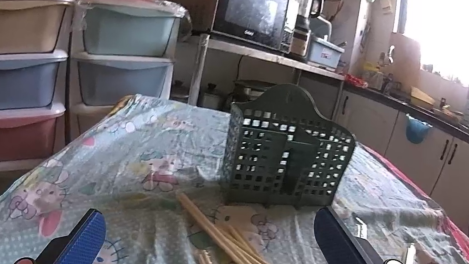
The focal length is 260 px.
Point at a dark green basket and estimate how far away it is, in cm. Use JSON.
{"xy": [286, 155], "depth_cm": 31.5}
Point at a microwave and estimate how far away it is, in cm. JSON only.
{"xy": [223, 1], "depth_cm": 78.9}
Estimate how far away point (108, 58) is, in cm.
66.6
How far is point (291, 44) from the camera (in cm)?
109.1
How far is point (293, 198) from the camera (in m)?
0.342
